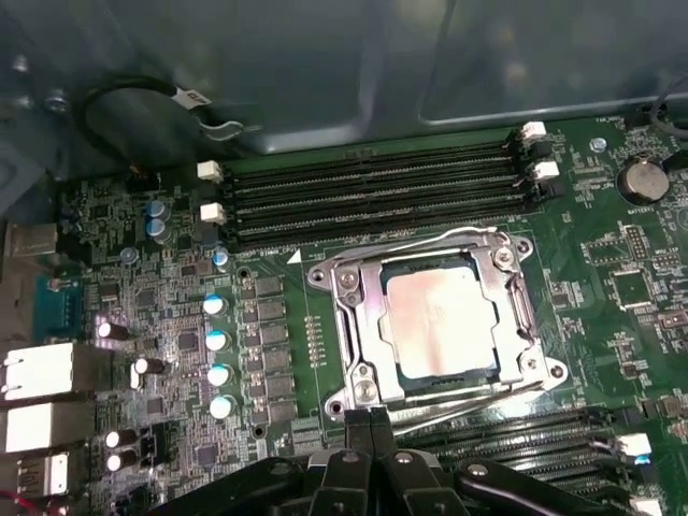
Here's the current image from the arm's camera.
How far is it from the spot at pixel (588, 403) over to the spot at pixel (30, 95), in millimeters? Approximately 239 mm
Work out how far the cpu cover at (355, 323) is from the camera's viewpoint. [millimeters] Approximately 179 mm
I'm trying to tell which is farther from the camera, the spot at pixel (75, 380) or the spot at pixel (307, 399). The spot at pixel (307, 399)
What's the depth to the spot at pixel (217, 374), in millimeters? Approximately 168 mm
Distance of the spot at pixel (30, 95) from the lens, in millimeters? Approximately 141 mm
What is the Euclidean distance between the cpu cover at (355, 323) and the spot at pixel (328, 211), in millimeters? Approximately 52 mm
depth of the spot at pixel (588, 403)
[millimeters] Approximately 177 mm
